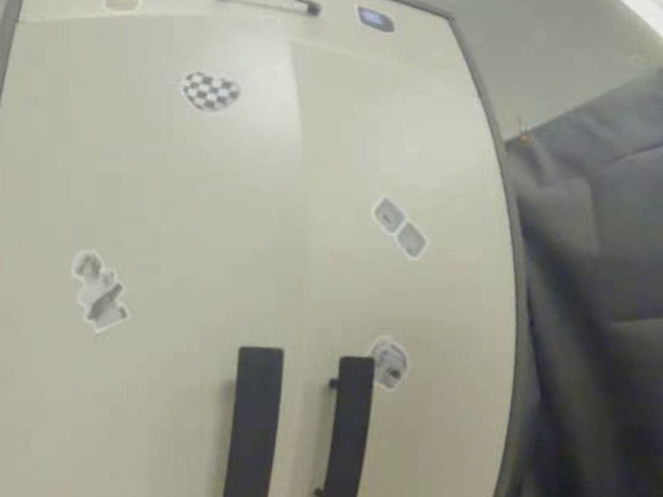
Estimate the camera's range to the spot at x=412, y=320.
Looks like 0.463 meters.

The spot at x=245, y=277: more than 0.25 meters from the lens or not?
Yes

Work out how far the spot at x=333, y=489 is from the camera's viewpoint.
It's 0.364 meters away.

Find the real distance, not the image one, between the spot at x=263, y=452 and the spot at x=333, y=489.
About 0.083 meters, straight-line.

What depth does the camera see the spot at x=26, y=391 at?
0.302 meters, roughly.

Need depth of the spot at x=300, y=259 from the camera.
0.425 meters or so.

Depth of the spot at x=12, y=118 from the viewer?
I'd estimate 0.356 meters.

